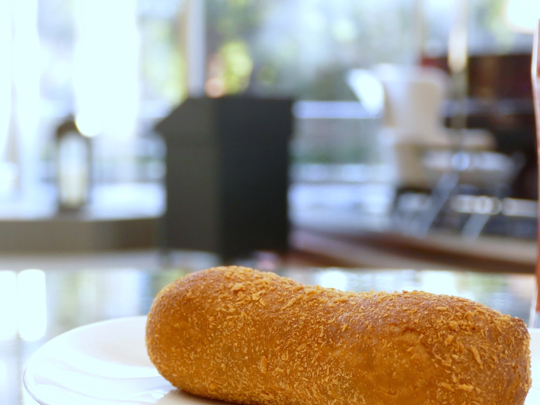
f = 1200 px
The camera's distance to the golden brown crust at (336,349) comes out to 0.433 metres.
